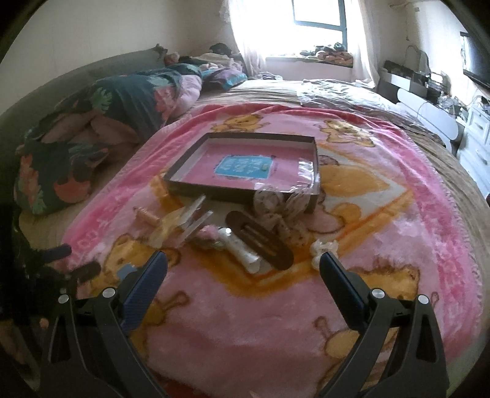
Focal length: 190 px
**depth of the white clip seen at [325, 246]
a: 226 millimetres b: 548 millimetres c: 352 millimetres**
a: 226 millimetres

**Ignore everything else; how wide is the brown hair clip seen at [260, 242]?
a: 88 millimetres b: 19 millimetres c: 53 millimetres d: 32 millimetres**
d: 32 millimetres

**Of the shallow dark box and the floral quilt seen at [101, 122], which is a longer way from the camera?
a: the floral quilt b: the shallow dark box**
a: the floral quilt

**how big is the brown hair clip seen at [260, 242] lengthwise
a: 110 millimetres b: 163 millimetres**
a: 110 millimetres

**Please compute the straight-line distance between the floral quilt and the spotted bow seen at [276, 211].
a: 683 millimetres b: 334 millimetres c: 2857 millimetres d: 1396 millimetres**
a: 683 millimetres

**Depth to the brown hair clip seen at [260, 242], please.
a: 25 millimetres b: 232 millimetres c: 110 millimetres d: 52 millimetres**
b: 232 millimetres

